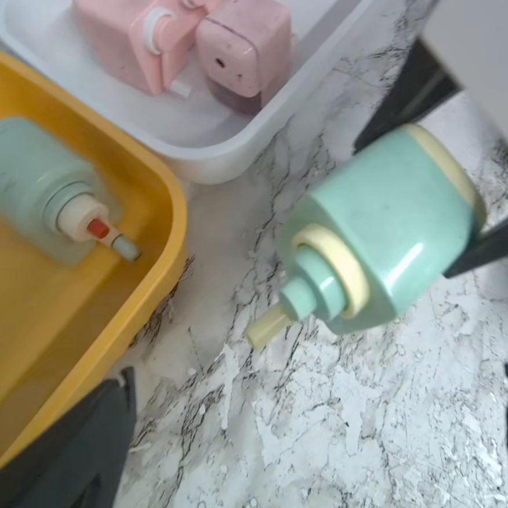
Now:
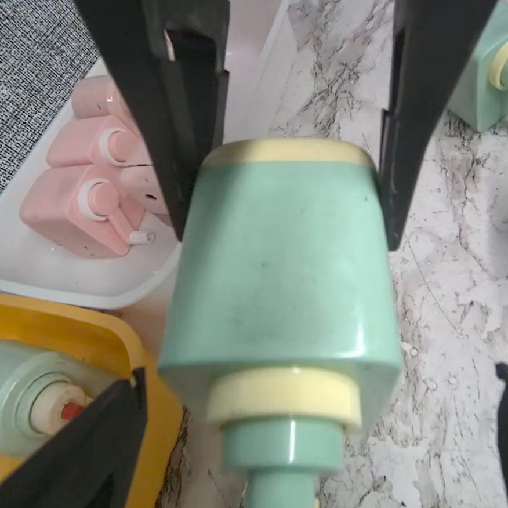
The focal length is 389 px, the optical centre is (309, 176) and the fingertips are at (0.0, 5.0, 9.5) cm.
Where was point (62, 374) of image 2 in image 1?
[93, 189]
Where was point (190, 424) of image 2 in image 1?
[184, 282]
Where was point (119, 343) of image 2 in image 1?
[157, 188]
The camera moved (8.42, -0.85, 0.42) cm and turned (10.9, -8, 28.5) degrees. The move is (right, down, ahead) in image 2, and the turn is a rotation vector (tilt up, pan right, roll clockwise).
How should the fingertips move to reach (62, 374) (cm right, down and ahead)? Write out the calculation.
Same point in image 1: (93, 189)
Lens distortion: small
With the camera's turn undone = (93, 189) rotated by (-10.9, 8, -28.5) degrees = (198, 347)
Disparity in x = 198 - 62 = 136 px
Pixels from centre = 198 - 309 = -111 px
Depth = (focal length · move right - pixels from centre · move ahead) / disparity = (389 · 8.42 - (-111) · 0.42) / 136 = (3275.38 - (-46.62)) / 136 = 3322 / 136 = 24.4 cm
Right of the camera ≈ -15.5 cm
Down from the camera ≈ 11.7 cm
Offset = (right, down, depth) - fingertips = (-15.5, 11.7, 24.4) - (0.0, 5.0, 9.5) = (-15.5, 6.7, 14.9) cm
Would the fingertips close on that exact spot? no
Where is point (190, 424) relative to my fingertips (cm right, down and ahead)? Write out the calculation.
Same point in image 1: (184, 282)
Lens distortion: small
With the camera's turn undone = (184, 282) rotated by (-10.9, 8, -28.5) degrees = (319, 398)
Disparity in x = 319 - 190 = 129 px
Pixels from centre = 319 - 309 = 10 px
Depth = (focal length · move right - pixels from centre · move ahead) / disparity = (389 · 8.42 - 10 · 0.42) / 129 = (3275.38 - 4.2) / 129 = 3271.18 / 129 = 25.4 cm
Right of the camera ≈ -7.8 cm
Down from the camera ≈ 15.2 cm
Offset = (right, down, depth) - fingertips = (-7.8, 15.2, 25.4) - (0.0, 5.0, 9.5) = (-7.8, 10.2, 15.9) cm
Would the fingertips close on that exact spot? no
